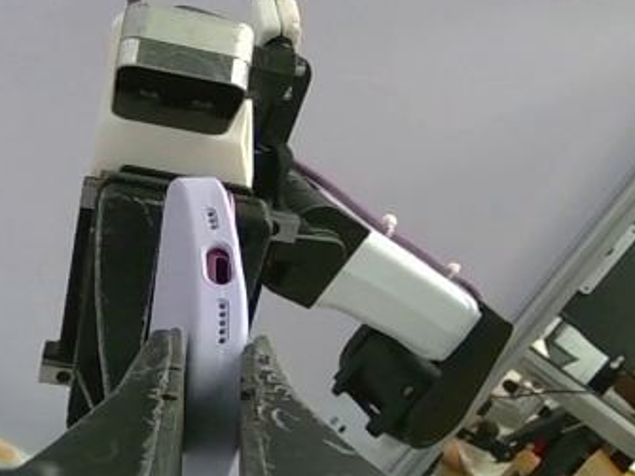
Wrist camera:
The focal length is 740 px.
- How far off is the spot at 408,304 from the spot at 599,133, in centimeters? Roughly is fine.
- 50 centimeters
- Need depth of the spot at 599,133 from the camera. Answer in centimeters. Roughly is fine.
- 90 centimeters
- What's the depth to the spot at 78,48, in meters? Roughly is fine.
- 0.78 meters
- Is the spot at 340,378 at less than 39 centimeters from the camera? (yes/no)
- no
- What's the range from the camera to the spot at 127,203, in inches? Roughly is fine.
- 9 inches
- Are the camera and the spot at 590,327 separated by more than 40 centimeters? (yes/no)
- yes
